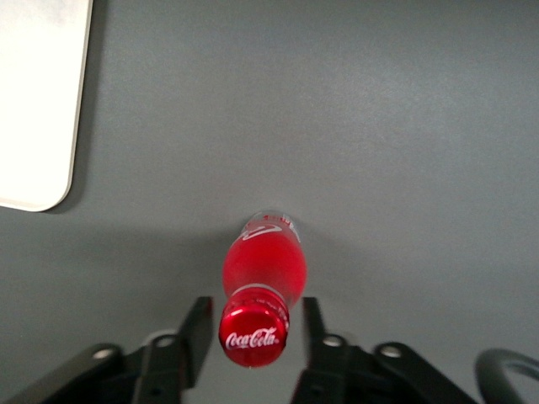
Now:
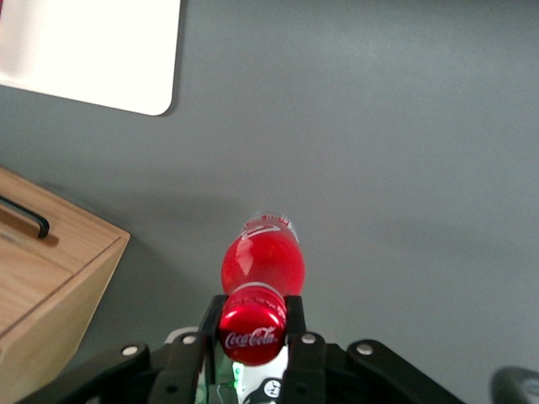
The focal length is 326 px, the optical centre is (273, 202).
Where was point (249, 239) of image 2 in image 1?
moved
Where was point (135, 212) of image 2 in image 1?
out of view
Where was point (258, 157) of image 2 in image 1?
hidden
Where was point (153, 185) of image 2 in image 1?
[34, 341]
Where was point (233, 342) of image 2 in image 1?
moved
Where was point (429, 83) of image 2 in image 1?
out of view
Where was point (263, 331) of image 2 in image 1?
moved
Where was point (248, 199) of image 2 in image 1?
[220, 366]
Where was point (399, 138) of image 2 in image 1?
[514, 242]
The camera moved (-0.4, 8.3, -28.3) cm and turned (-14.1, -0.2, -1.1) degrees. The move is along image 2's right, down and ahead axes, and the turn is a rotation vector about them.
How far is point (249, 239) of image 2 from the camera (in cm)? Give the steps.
Match in image 1: it moved, so can't triangulate
Depth by eye ≈ 18.8 cm
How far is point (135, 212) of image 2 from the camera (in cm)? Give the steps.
Match in image 1: out of view, so can't triangulate
Depth by eye ≈ 63.8 cm
